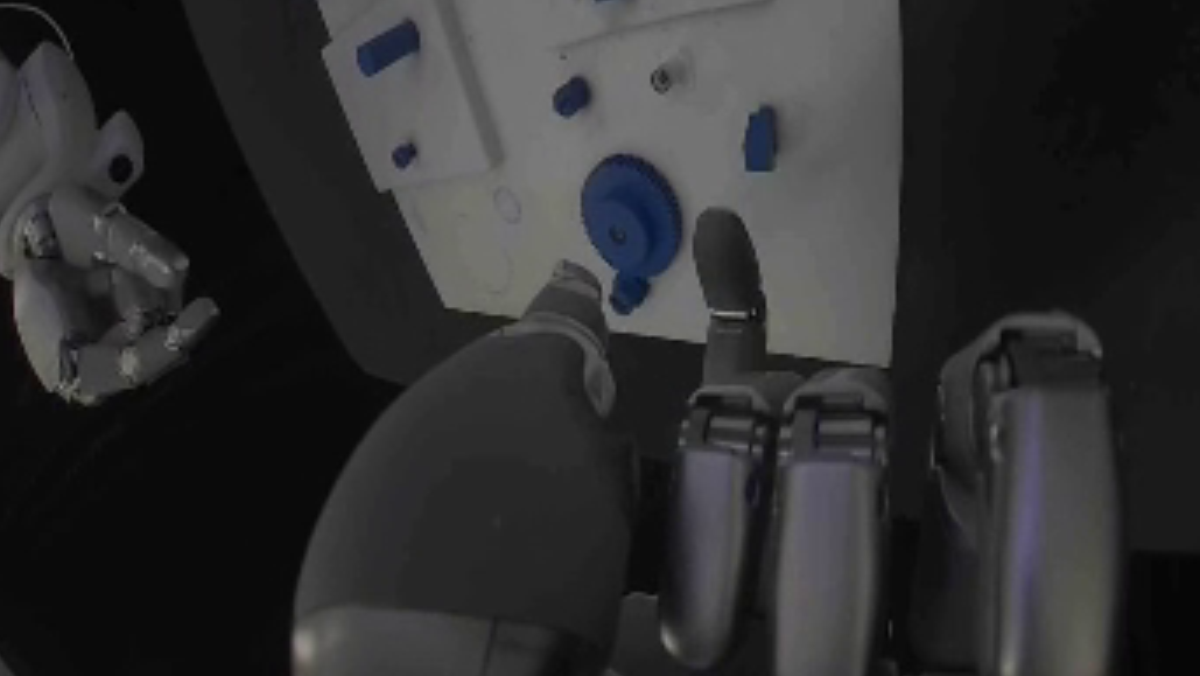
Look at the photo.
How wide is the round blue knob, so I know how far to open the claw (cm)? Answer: 5.2 cm
